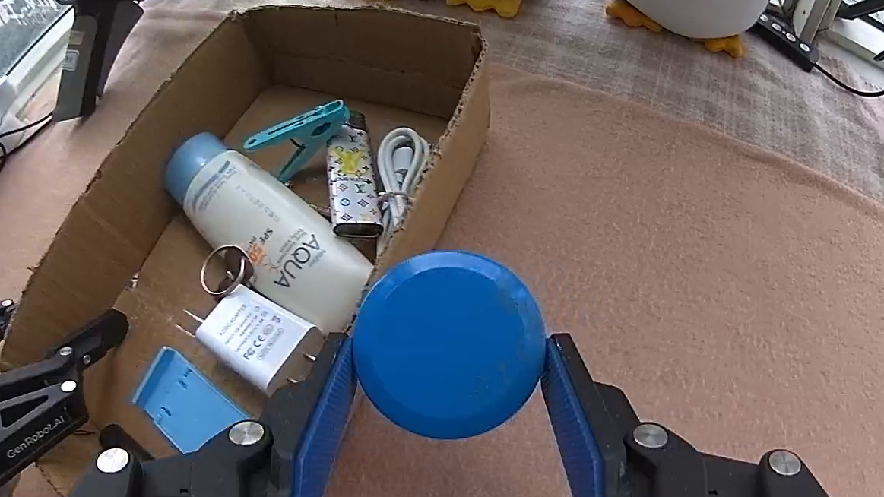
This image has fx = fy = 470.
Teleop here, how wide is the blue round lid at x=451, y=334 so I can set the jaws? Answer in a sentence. Measured across, the blue round lid at x=451, y=334 comes to 0.047 metres.
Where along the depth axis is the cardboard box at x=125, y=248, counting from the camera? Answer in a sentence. The cardboard box at x=125, y=248 has a depth from the camera of 0.220 metres.
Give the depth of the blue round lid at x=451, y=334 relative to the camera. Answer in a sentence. The camera depth at the blue round lid at x=451, y=334 is 0.108 metres.
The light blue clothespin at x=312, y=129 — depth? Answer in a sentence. The estimated depth of the light blue clothespin at x=312, y=129 from the camera is 0.222 metres.
